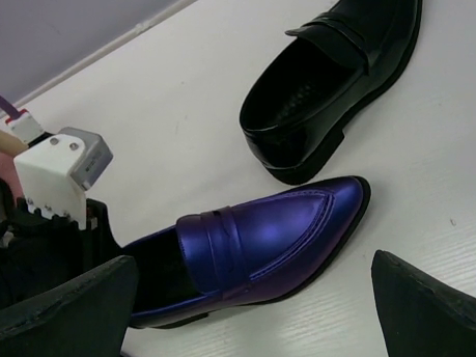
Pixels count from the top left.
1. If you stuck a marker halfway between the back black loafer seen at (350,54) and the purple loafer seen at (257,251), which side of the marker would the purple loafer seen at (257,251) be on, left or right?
Left.
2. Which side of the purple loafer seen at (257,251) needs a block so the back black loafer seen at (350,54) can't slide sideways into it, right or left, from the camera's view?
Right.
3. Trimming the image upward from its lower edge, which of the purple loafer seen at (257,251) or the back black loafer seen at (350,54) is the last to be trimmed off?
The back black loafer.
